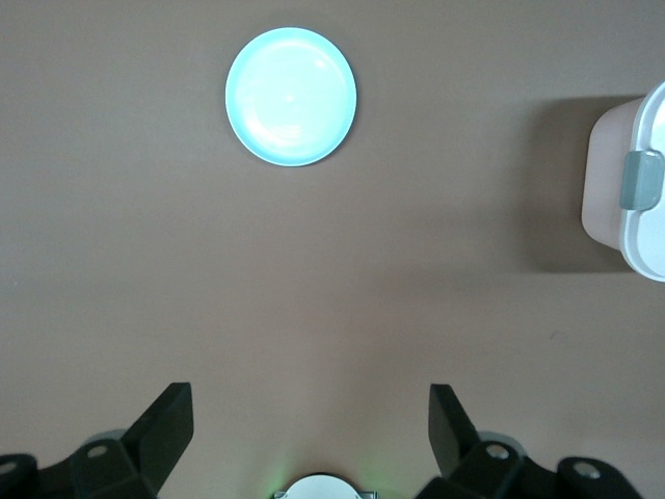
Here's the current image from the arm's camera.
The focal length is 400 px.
I'm about to grab the light blue plate. How wide is it?
18.4 cm
